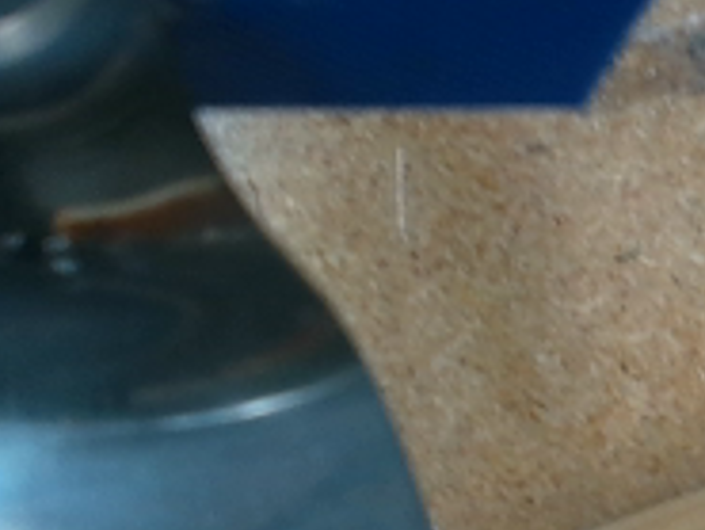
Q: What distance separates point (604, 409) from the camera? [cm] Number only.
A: 21.0
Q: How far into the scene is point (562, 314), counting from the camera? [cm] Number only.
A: 20.6
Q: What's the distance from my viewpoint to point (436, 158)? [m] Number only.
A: 0.200
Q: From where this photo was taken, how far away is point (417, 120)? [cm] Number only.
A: 19.9
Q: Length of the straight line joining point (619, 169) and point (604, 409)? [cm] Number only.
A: 4.3
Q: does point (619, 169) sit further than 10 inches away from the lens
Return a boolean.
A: false
